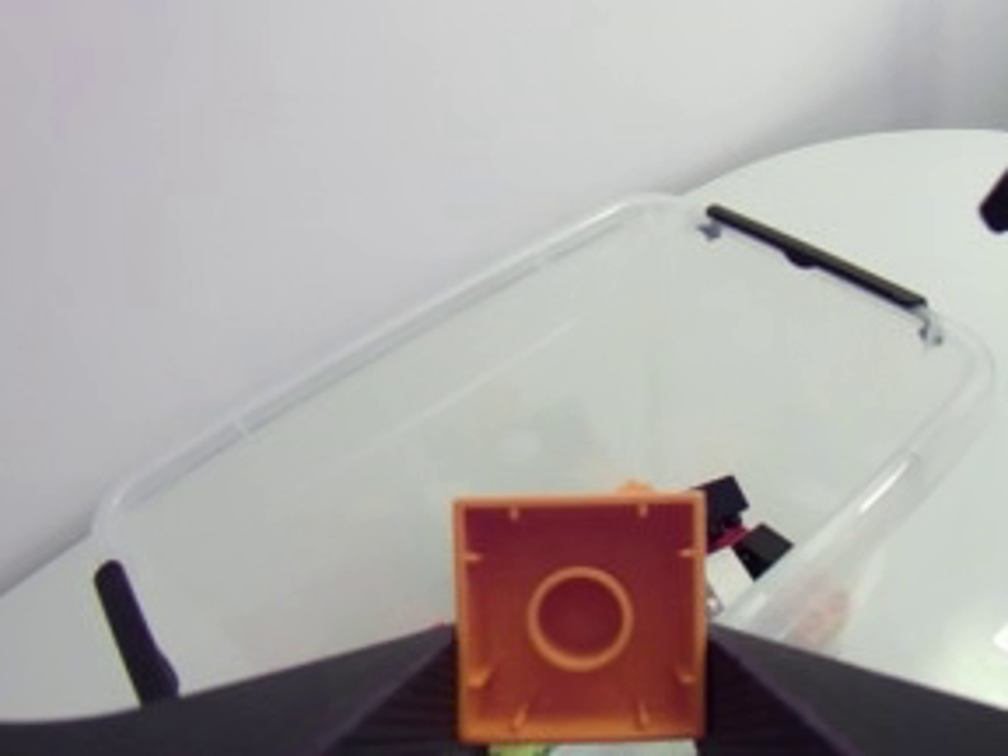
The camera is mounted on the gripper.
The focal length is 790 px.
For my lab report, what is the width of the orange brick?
3.2 centimetres
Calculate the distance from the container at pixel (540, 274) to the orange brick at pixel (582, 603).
24.7 centimetres
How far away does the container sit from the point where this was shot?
33.2 centimetres
